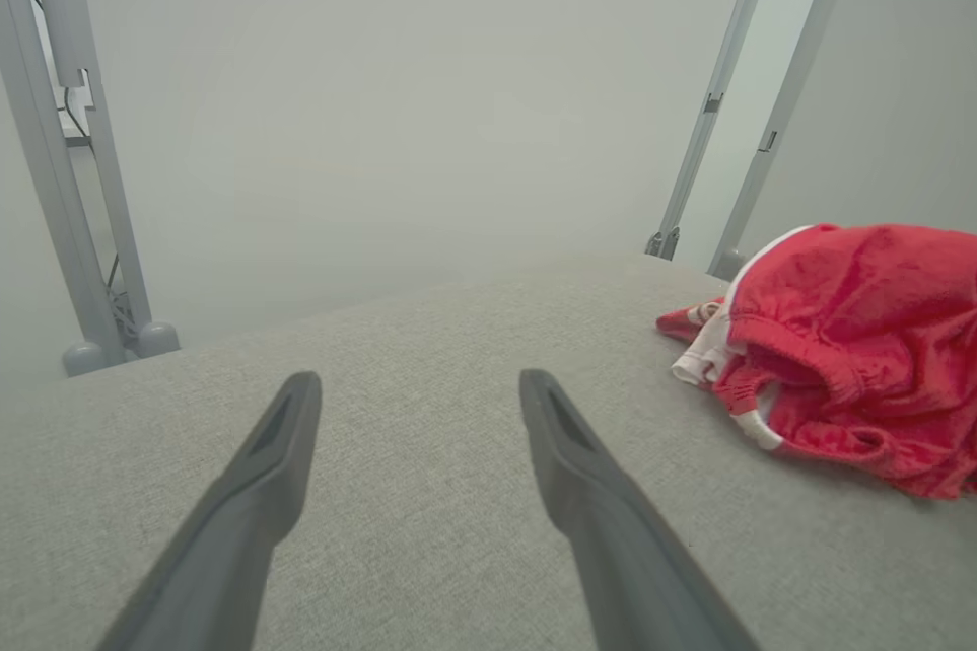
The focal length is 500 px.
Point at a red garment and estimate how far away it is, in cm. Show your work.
Position in the image: (882, 349)
Opposite edges: (861, 467), (934, 229)
Apparent size = sqrt((934 - 861)^2 + (467 - 229)^2) = 249 px
True size ≈ 12.5 cm
Depth = focal length * true size / apparent size = 500 * 12.5 / 249 = 25.1 cm
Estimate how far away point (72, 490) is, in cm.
22.0
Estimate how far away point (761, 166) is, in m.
0.945
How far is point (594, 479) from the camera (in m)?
0.079
